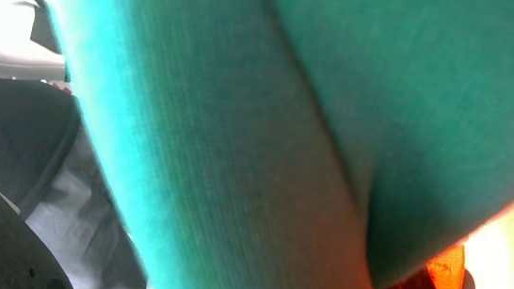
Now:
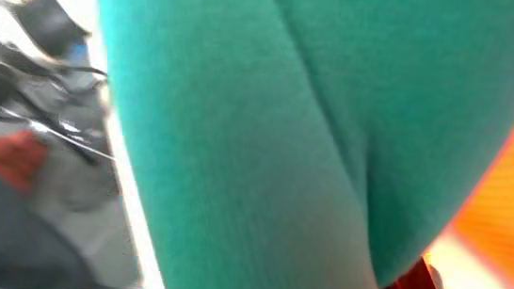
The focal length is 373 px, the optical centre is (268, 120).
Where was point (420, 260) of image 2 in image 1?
on the gripper
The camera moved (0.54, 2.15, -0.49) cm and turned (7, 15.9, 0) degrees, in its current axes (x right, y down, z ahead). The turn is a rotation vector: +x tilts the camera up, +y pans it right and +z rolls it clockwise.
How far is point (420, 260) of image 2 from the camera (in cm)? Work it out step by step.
Same point in image 1: it moves with the camera, so can't triangulate
Depth ≈ 6.7 cm
